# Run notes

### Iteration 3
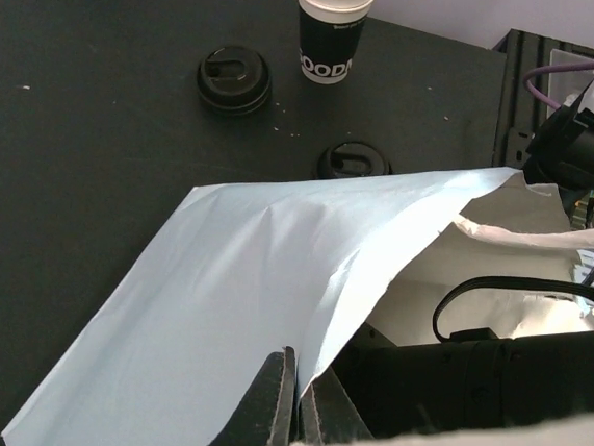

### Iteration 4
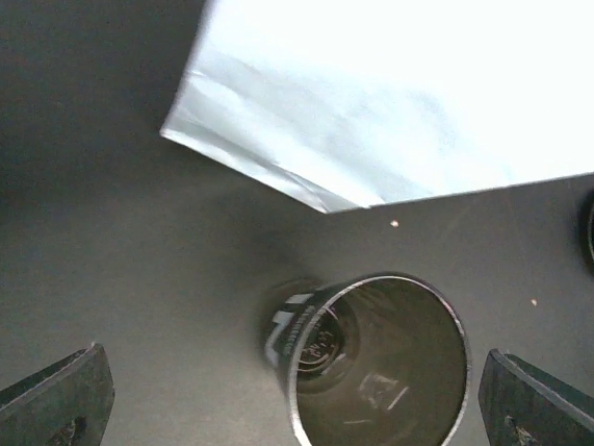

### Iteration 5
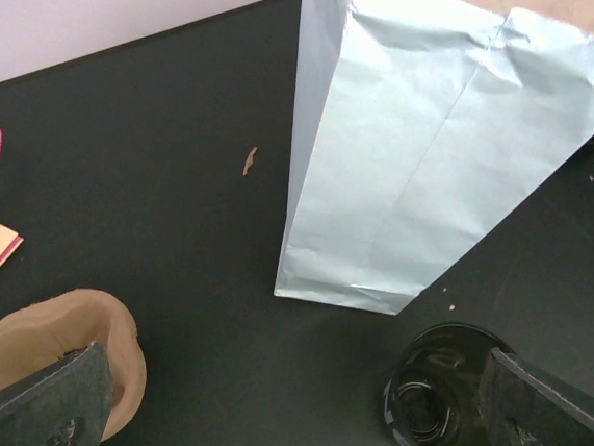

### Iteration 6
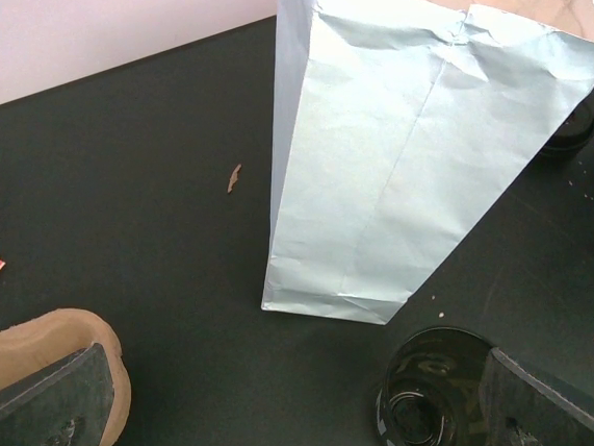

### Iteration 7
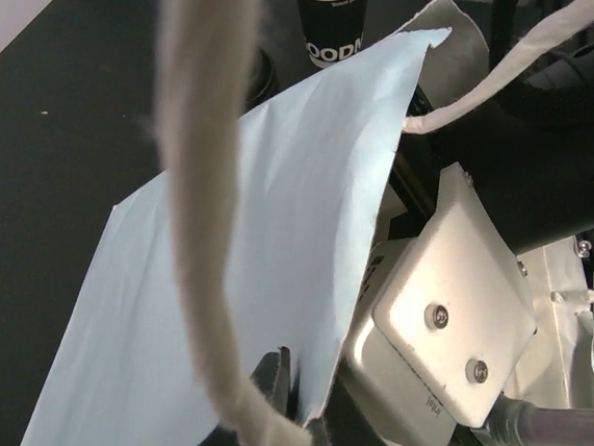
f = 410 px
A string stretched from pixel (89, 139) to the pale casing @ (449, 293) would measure 48.6 centimetres.
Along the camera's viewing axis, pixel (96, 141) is 47.4 centimetres out.
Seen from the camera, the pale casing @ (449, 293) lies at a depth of 9.6 centimetres.
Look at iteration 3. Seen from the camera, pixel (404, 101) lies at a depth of 52.1 centimetres.
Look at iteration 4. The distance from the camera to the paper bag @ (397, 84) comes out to 12.1 centimetres.
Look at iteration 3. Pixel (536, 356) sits 12.3 centimetres from the camera.
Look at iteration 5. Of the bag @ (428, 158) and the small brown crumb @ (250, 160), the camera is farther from the small brown crumb.
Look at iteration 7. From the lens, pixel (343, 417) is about 6.2 centimetres away.
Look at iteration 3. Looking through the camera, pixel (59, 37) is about 54.2 centimetres away.
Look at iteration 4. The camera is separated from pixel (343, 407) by 23.2 centimetres.
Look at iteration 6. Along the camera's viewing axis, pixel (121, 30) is 52.7 centimetres out.
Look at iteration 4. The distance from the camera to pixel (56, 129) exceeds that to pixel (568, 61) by 12.7 centimetres.
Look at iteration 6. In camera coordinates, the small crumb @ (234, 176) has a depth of 44.3 centimetres.
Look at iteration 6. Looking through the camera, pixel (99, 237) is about 39.1 centimetres away.
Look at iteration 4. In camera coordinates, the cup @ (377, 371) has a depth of 23.4 centimetres.
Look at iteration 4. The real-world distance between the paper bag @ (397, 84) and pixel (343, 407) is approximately 18.3 centimetres.
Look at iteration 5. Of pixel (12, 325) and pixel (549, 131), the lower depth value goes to pixel (549, 131).
